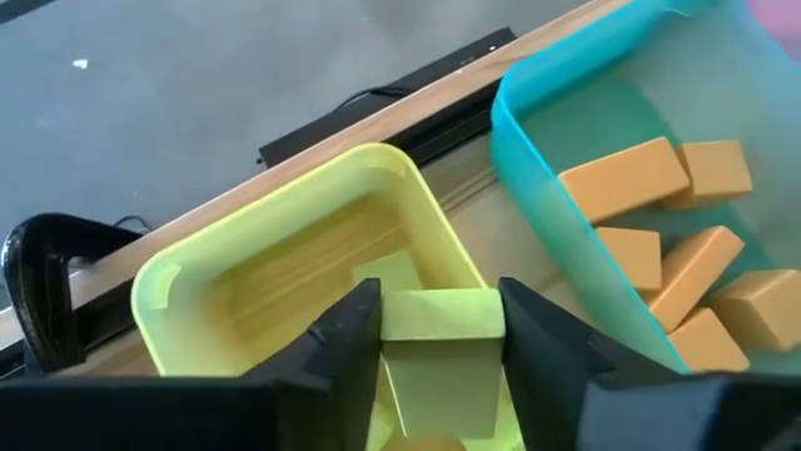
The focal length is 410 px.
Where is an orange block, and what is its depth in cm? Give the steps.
Pixel: (616, 183)
Opposite edges: (614, 153), (634, 207)
Apparent span = sqrt((634 - 614)^2 + (207 - 153)^2) = 58 px
Real span: about 3.0 cm
Distance = focal length * real span / apparent span = 410 * 3.0 / 58 = 21.2 cm
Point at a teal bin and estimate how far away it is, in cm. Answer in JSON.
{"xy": [673, 70], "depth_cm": 23.0}
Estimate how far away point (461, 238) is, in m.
0.229
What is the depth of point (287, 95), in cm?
115.7
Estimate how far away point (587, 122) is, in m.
0.243
